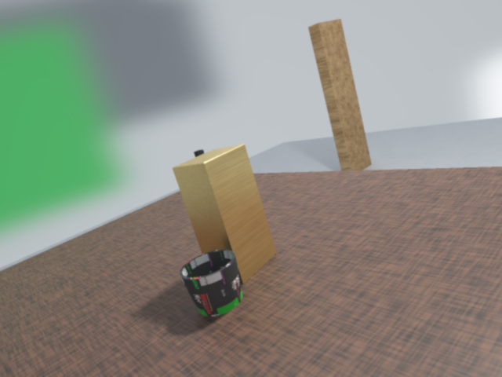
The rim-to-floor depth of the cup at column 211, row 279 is 5 centimetres.
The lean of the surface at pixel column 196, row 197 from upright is 0°.
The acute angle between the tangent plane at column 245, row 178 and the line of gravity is 0°.
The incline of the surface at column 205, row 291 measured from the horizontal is 83°.
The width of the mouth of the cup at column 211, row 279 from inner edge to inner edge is 6 centimetres.
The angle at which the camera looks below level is 14°.
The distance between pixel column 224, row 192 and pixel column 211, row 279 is 11 centimetres.
